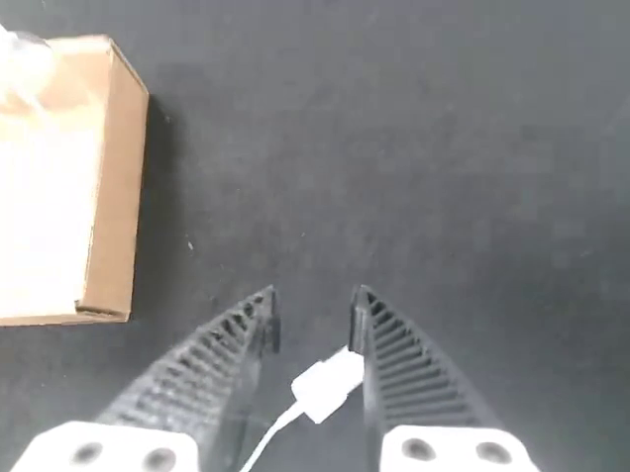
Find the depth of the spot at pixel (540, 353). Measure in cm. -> 22.4
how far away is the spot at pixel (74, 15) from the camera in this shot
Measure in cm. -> 31.0
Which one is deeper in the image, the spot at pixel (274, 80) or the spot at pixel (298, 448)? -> spot at pixel (274, 80)
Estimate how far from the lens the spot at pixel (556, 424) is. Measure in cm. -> 21.6
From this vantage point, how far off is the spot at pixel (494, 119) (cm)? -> 25.5
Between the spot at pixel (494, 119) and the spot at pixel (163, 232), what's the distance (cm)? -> 20.1
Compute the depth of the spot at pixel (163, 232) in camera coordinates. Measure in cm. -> 26.4
